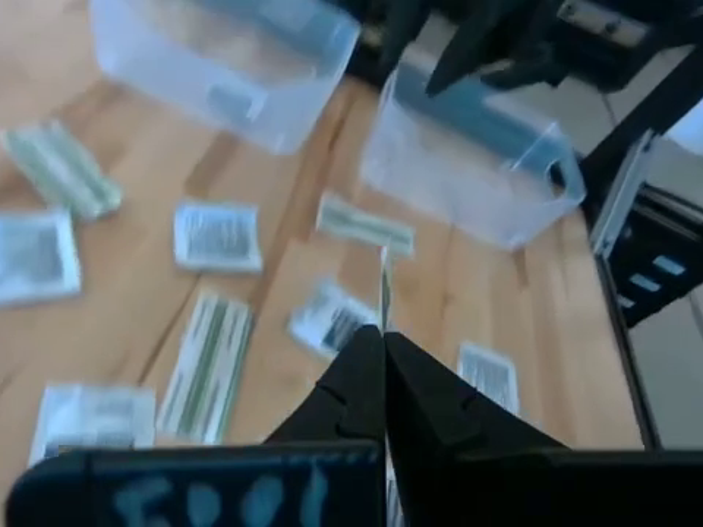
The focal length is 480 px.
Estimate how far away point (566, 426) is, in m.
0.349
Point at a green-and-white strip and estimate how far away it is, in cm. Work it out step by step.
Pixel: (204, 379)
Opposite edges: (178, 360), (237, 377)
Span in the image = √((237 − 178)² + (377 − 360)²) = 61 px
Physical span ≈ 3.4 cm
Distance = focal length × physical span ÷ span in the image = 480 × 3.4 ÷ 61 = 26.8 cm
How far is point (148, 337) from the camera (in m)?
0.263
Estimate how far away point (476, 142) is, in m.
0.551
